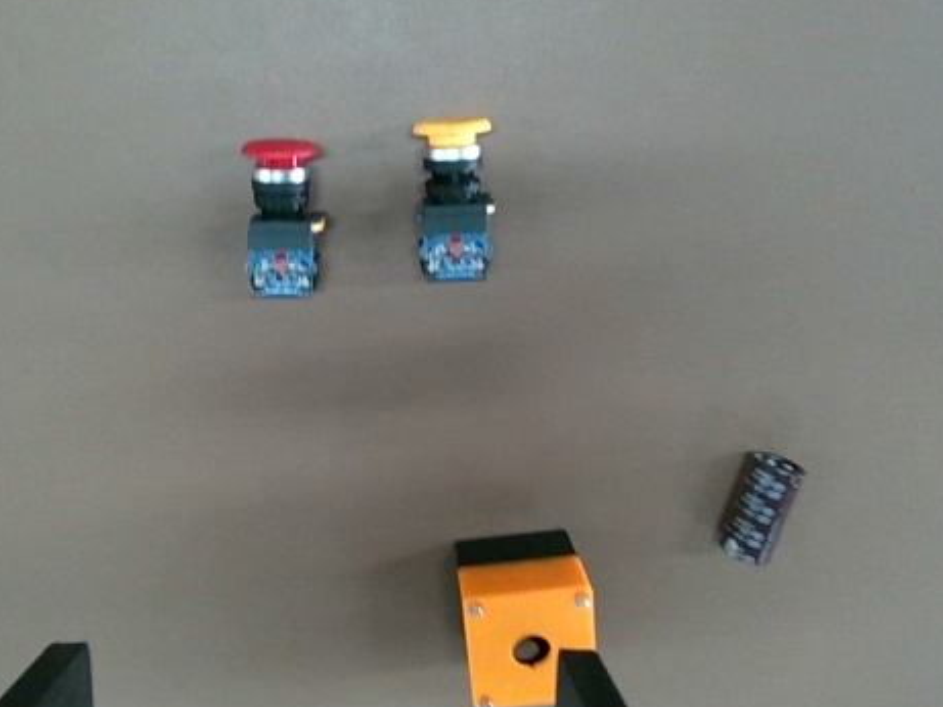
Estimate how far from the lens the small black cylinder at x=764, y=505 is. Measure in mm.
458 millimeters.
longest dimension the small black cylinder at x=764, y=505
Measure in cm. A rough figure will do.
7 centimeters.
